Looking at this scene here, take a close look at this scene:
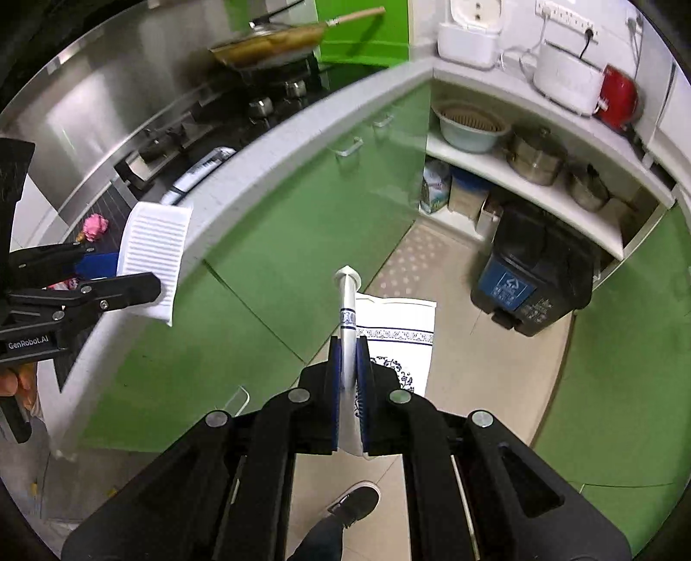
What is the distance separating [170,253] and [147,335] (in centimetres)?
23.9

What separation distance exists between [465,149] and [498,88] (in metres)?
0.351

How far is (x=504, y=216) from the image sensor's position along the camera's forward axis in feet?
2.513

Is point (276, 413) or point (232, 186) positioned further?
point (232, 186)

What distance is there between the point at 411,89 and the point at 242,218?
0.552 metres

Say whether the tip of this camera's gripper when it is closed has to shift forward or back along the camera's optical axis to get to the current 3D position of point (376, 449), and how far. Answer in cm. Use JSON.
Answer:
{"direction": "back", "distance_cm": 6.3}

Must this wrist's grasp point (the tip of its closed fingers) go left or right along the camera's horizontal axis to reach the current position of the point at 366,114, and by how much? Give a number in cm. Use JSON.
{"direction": "right", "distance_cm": 4.1}

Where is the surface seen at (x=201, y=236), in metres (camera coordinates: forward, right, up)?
(0.299, -0.180, 0.054)

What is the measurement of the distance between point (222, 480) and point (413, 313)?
0.128 m

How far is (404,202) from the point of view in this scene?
0.943 metres

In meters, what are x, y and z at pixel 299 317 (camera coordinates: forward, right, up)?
(0.676, -0.115, -0.098)

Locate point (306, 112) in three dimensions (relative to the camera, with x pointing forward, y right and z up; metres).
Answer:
(0.422, -0.071, 0.311)

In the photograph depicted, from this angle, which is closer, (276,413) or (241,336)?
(276,413)

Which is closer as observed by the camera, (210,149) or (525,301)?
(210,149)

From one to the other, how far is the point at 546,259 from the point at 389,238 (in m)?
0.580

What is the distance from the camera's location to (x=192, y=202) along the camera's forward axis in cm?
32.5

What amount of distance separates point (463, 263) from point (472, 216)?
216mm

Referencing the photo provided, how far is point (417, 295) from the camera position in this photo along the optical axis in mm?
1058

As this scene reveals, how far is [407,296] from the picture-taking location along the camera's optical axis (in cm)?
106.2

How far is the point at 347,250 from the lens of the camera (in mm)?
724

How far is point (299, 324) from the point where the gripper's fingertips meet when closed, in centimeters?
58.9

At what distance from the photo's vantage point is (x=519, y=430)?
721 millimetres

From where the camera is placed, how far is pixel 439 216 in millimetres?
1141

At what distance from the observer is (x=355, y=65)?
585 mm

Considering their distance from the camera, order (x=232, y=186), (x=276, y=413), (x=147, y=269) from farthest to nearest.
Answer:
1. (x=232, y=186)
2. (x=147, y=269)
3. (x=276, y=413)

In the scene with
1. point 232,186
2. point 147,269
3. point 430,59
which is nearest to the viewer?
point 147,269

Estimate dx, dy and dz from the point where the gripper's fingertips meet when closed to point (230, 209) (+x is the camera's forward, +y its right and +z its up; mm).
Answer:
(188, -150, 129)
